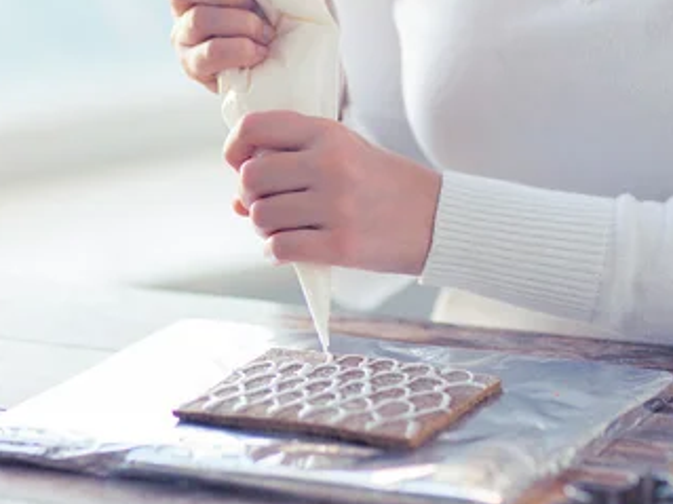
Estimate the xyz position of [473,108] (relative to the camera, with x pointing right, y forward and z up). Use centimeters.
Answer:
(12, 153, 13)

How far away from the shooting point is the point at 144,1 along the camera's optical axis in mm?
2875

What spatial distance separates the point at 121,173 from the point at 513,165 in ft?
4.49

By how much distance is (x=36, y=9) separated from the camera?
2749 millimetres

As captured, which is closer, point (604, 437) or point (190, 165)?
point (604, 437)

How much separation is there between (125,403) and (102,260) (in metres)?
1.44

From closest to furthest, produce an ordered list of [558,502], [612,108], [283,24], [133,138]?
1. [558,502]
2. [283,24]
3. [612,108]
4. [133,138]

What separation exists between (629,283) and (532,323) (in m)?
0.19

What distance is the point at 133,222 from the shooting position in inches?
105

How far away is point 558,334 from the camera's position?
1354 millimetres

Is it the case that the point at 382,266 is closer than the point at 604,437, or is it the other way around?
the point at 604,437

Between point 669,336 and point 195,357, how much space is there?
364 mm

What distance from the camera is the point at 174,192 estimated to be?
2.80 m

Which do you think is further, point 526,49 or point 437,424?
point 526,49

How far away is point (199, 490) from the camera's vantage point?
0.99m

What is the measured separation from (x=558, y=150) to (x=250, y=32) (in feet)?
1.30

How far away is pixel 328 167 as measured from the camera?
1.23 m

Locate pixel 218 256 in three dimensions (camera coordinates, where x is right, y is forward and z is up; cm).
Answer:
(-18, 261, -1)

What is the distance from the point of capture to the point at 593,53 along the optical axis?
1.46 m

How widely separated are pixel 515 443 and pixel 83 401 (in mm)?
285

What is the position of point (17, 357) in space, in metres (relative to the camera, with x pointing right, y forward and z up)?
(-0.23, 1.27, -0.08)

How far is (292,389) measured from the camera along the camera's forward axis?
109 cm

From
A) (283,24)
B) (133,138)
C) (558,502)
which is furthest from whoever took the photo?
(133,138)
